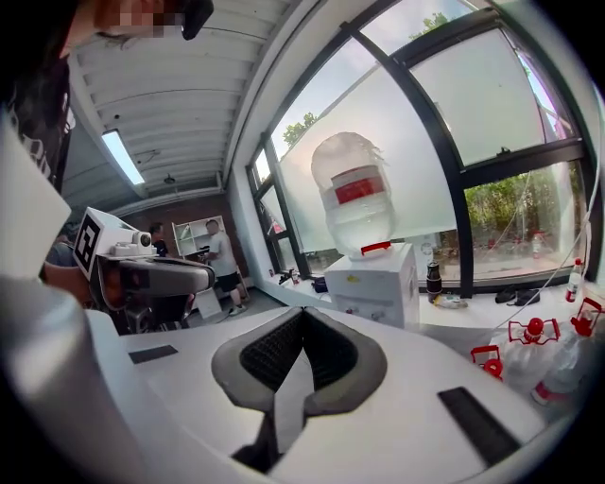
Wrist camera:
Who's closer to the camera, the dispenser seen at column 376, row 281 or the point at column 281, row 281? The dispenser seen at column 376, row 281.
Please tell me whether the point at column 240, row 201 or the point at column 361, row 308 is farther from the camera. The point at column 240, row 201.
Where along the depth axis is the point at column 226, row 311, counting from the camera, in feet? Roughly 7.5 ft.
